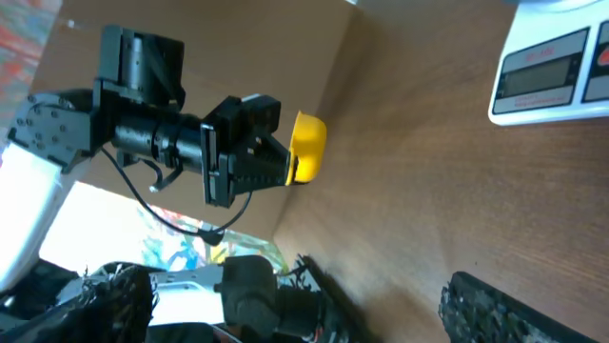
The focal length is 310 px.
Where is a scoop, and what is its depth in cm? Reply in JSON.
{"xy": [308, 148], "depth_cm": 27.1}
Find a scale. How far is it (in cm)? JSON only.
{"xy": [547, 77], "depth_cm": 23.5}
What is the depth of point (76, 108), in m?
0.279
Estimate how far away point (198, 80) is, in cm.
90.4
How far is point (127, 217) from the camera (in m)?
2.087
